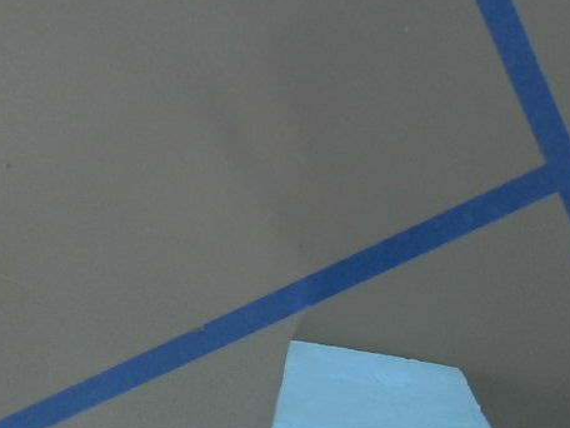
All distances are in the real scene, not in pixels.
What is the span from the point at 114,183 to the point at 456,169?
0.112 metres

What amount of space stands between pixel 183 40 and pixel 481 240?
116 mm

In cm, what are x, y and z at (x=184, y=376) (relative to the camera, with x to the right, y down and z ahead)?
(-3.5, 5.6, 20.2)

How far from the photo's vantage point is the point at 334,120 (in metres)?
0.187

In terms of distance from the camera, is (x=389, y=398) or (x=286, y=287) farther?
(x=286, y=287)

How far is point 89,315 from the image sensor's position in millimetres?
202

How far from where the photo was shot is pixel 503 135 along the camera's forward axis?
184 millimetres

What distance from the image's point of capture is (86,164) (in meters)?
0.194

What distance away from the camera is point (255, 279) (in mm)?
196

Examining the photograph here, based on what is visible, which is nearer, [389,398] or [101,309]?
[389,398]

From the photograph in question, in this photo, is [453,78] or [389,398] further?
[453,78]

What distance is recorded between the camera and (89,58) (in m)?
0.189

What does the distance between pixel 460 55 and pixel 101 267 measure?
13.7cm

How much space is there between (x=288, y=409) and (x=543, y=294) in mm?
100

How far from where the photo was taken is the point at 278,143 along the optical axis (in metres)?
0.189

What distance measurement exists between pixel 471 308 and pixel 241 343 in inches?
3.10

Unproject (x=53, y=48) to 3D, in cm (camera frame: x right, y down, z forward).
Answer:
(-7.4, -5.3, 18.9)

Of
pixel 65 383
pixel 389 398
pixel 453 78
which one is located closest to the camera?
pixel 389 398

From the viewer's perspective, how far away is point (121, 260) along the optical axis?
198mm

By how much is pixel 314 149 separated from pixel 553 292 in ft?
0.303

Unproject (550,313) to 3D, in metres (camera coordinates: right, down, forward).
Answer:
(0.089, 0.033, 0.191)

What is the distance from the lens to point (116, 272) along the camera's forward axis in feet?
0.652

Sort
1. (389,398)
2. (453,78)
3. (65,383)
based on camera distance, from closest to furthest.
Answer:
1. (389,398)
2. (453,78)
3. (65,383)
